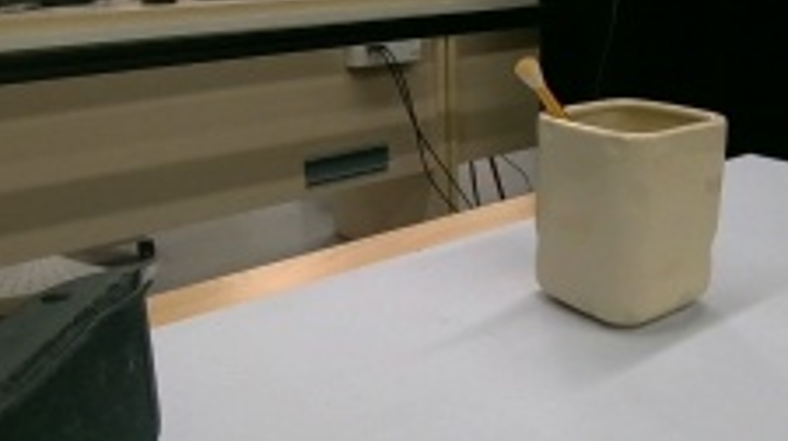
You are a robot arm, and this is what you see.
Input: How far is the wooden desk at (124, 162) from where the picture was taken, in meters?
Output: The depth is 1.390 m.
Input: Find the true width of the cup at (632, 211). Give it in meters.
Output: Somewhere near 0.095 m.
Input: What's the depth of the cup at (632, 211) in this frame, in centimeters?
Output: Its depth is about 37.8 cm.
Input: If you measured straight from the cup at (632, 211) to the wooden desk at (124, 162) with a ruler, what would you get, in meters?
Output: Roughly 1.218 m.
